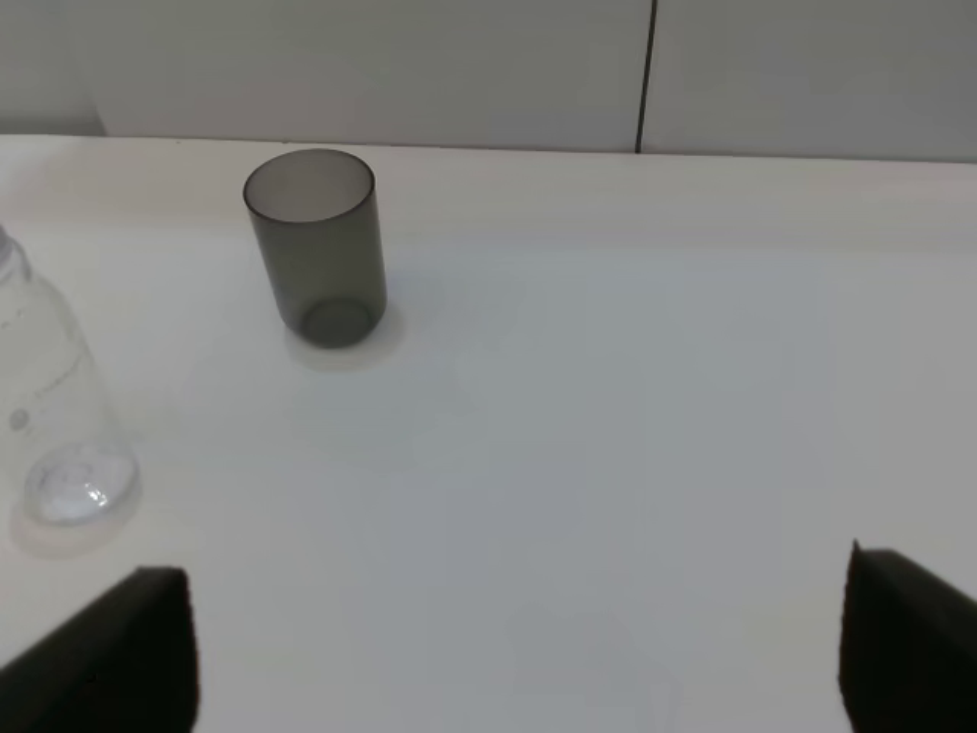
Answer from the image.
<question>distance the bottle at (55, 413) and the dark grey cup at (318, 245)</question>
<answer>The 3D distance between the bottle and the dark grey cup comes to 14.2 centimeters.</answer>
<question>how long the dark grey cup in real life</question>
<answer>The estimated length of the dark grey cup is 10.7 centimeters.</answer>
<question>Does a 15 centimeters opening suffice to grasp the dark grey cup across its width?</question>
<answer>yes</answer>
